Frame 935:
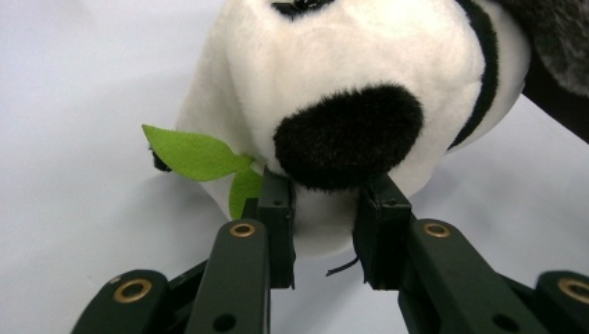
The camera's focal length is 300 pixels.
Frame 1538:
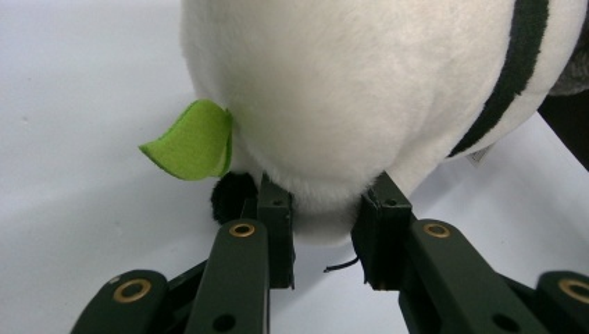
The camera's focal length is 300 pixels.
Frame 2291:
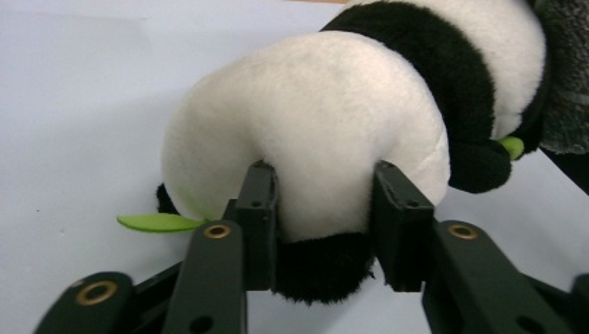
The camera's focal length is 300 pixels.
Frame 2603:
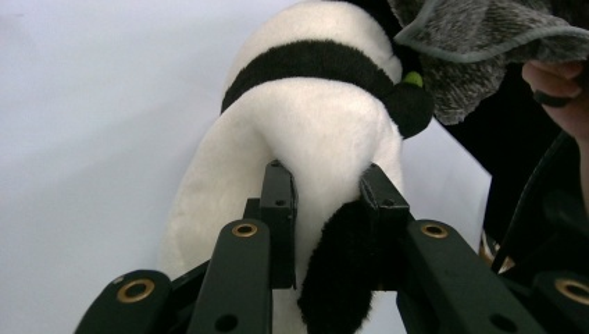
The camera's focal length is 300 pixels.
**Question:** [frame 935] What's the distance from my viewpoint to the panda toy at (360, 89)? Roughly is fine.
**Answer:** 9 centimetres

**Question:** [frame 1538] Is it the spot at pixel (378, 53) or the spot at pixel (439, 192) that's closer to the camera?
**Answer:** The spot at pixel (378, 53)

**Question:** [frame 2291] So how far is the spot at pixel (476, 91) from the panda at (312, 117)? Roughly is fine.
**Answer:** 9 centimetres

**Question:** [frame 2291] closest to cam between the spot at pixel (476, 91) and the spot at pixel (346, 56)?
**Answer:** The spot at pixel (346, 56)

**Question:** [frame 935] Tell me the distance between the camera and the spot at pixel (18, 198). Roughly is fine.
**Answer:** 14 centimetres

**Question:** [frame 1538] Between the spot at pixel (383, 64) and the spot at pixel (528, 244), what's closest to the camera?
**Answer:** The spot at pixel (383, 64)

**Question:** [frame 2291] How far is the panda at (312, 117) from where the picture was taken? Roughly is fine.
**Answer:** 10 centimetres

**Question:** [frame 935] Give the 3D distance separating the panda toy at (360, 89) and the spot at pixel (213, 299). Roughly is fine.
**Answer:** 7 centimetres

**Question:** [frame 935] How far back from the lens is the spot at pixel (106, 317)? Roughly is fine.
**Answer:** 5 centimetres

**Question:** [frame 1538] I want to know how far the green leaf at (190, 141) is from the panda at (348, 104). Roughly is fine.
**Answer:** 5 centimetres

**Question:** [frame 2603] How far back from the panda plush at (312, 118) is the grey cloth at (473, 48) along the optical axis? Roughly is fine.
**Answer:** 9 centimetres

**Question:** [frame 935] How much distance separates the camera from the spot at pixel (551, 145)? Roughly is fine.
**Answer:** 37 centimetres

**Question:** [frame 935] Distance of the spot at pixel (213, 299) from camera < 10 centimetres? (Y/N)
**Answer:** Y

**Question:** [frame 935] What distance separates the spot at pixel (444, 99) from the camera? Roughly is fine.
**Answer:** 11 centimetres

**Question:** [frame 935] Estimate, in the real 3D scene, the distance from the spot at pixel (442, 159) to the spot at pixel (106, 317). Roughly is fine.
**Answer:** 29 centimetres

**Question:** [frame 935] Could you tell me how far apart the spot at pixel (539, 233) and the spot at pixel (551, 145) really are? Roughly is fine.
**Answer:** 17 centimetres

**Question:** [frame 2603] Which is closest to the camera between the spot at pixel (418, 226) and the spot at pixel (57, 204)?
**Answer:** The spot at pixel (418, 226)

